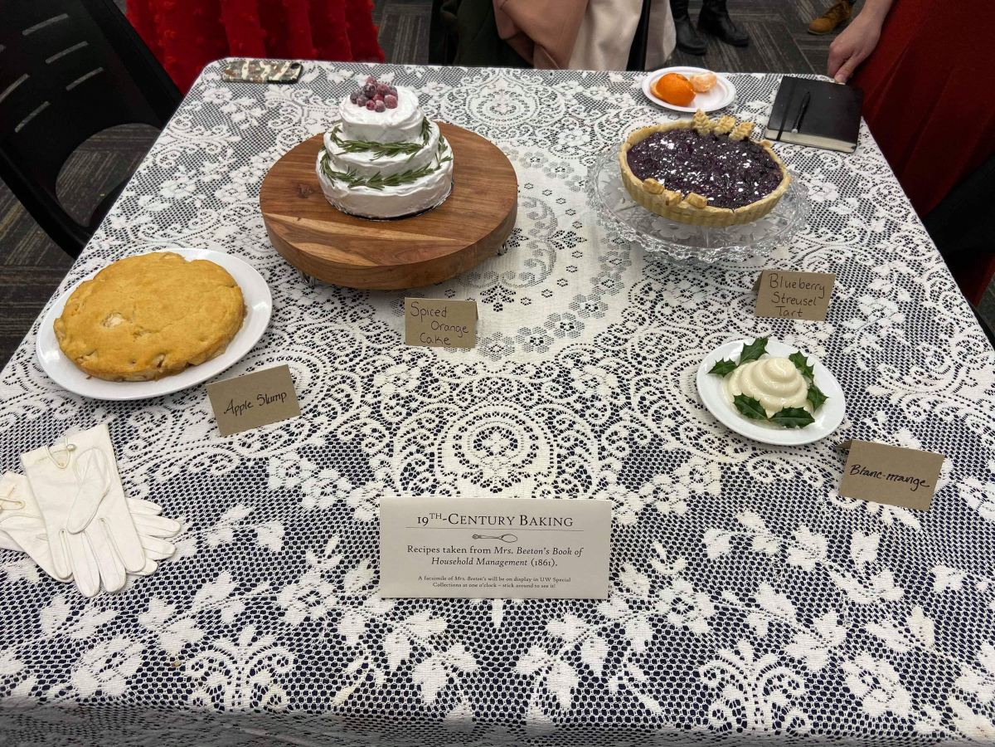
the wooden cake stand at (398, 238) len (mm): 338
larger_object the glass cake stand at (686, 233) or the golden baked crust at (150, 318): glass cake stand
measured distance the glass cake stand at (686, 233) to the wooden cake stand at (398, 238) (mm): 398
